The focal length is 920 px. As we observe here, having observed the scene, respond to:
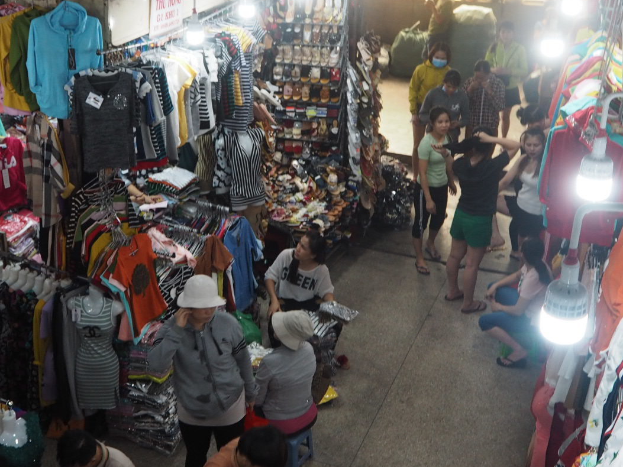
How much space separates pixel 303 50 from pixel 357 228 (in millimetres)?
1916

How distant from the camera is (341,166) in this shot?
9.46 metres

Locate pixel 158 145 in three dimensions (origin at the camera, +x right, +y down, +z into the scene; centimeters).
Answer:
(-112, -65, 671)

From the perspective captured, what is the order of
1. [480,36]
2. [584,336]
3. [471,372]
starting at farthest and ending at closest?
1. [480,36]
2. [471,372]
3. [584,336]

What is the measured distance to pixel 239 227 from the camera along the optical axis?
23.3 ft

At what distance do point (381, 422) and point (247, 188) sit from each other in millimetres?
2333

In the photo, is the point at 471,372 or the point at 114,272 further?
the point at 471,372

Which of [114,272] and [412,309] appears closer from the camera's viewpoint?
[114,272]

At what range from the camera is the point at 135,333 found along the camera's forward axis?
6.19 meters

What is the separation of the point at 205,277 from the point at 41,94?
7.42ft

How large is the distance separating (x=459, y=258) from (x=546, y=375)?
265 cm

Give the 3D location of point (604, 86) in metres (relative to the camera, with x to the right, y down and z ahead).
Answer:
(2.07, -1.04, 6.56)

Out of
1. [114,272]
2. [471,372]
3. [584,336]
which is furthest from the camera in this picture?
[471,372]

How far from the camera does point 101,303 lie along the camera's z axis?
5.82 meters

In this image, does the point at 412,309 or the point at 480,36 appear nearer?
the point at 412,309

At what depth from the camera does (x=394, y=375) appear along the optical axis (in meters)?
7.23

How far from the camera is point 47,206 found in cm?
639

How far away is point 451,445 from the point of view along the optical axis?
645 centimetres

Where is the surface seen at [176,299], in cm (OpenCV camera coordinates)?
(-96, 47, 651)

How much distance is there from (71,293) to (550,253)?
3.67 meters

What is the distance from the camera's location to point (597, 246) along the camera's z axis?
6317 mm

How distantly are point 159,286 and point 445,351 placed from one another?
101 inches

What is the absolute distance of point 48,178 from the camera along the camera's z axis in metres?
6.34
